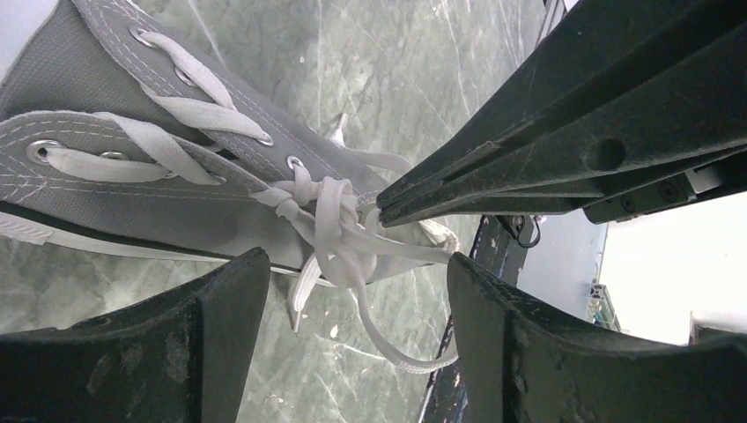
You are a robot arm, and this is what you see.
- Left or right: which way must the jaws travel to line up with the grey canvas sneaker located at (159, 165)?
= left
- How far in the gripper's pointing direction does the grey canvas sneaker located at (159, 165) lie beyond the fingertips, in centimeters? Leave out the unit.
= 1.1
